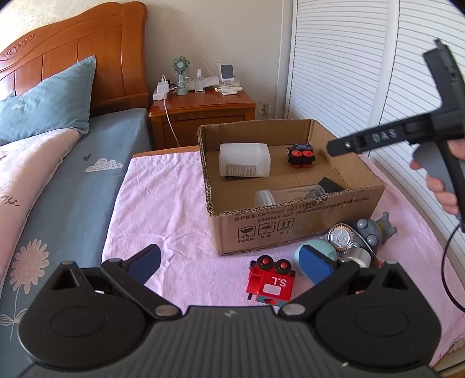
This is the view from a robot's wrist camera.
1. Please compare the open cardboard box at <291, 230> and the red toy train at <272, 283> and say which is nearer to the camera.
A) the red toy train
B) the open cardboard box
A) the red toy train
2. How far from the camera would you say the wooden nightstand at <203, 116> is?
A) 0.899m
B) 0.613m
A) 0.899m
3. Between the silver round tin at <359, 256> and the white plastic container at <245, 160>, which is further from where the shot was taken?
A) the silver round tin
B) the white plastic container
B) the white plastic container
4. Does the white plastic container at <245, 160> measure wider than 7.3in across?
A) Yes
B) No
B) No
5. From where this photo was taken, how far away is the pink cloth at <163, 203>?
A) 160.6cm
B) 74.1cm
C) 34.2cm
C) 34.2cm
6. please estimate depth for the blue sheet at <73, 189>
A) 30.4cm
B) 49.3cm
B) 49.3cm
